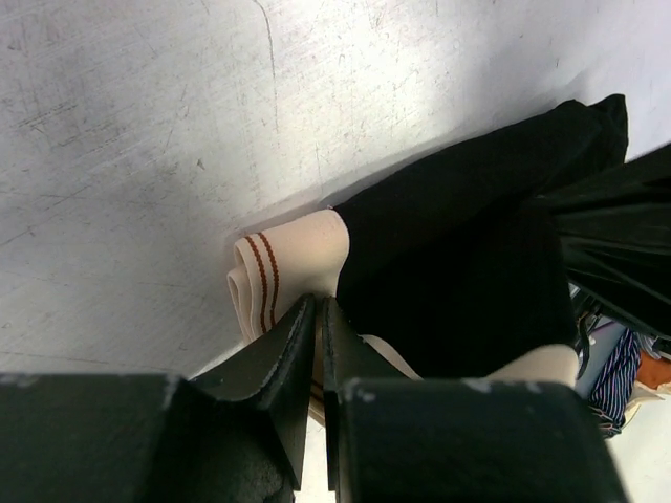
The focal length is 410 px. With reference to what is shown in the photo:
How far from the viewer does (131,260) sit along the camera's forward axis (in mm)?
108

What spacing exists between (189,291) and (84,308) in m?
0.028

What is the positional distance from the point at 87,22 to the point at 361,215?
0.094 m

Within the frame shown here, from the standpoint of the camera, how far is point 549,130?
0.199m

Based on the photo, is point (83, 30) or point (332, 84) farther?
point (332, 84)

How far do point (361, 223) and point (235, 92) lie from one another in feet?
0.200

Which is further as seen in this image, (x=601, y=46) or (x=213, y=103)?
(x=601, y=46)

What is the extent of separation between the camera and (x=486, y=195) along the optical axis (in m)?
0.170

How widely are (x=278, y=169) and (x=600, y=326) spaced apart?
0.595 metres

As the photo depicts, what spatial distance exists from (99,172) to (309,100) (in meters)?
0.062

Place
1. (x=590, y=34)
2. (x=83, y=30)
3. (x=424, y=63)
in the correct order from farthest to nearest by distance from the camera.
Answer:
1. (x=590, y=34)
2. (x=424, y=63)
3. (x=83, y=30)

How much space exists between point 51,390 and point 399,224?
0.132m

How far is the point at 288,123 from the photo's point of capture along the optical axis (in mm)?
122

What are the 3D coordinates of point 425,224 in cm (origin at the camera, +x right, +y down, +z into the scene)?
(3.5, -1.2, 15.9)

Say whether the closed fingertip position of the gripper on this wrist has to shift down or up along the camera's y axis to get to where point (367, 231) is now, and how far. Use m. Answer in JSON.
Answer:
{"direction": "up", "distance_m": 0.026}

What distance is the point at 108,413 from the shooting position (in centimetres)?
3.1

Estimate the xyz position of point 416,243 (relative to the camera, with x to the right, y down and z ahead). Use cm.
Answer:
(3.2, -0.5, 16.1)

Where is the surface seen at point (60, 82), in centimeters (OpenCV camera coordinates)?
(-5.6, -3.6, 8.4)

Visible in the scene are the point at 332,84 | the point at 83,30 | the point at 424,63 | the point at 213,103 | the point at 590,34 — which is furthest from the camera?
the point at 590,34

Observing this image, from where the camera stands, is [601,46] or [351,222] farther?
[601,46]

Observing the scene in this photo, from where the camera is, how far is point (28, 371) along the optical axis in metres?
0.103

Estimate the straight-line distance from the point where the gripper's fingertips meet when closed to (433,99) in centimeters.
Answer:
9.0

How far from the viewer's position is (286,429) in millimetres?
89

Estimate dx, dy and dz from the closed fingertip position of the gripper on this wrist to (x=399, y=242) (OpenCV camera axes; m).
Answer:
(0.030, -0.022, 0.006)

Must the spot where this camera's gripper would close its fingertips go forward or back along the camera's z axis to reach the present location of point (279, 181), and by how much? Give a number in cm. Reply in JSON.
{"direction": "back", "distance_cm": 2.1}

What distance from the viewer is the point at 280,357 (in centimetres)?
8.9

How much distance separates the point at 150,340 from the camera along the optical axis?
12.2cm
